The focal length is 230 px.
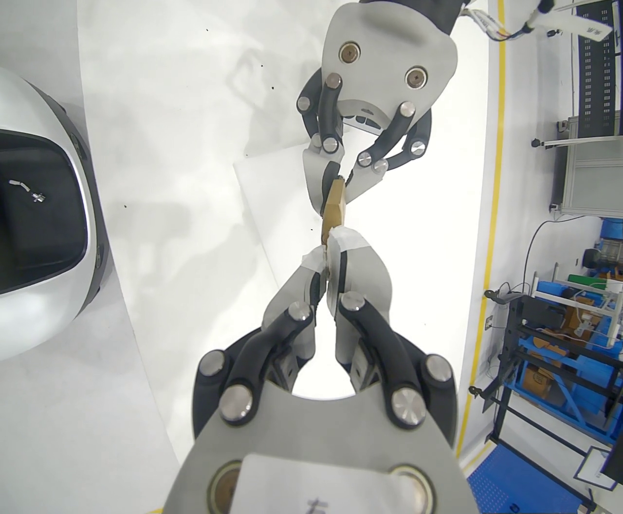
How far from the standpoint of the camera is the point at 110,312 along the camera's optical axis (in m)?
0.81

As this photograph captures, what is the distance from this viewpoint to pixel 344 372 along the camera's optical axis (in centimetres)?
38.3

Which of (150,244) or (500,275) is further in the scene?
(500,275)

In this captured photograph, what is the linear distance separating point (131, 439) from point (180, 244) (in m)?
1.25

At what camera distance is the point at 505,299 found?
6.118 feet

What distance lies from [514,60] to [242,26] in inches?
104.39

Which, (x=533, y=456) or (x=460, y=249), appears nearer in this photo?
(x=460, y=249)

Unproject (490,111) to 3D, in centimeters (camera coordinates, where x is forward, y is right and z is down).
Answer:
(168.3, 131.6, -100.4)

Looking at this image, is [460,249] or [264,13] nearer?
[264,13]

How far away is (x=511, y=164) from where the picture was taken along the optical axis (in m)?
1.93

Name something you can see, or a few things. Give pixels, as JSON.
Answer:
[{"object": "blue rack", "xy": [563, 392]}]

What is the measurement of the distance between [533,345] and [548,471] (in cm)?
154.1

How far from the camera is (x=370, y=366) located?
7.7 cm

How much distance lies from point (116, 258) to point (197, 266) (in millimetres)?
79

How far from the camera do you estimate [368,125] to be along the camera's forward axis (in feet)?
0.77

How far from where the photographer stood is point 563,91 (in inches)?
91.19

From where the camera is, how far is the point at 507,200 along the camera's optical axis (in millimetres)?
1968

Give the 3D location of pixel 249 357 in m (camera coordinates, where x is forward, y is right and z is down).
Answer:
(0.071, -0.021, 0.035)
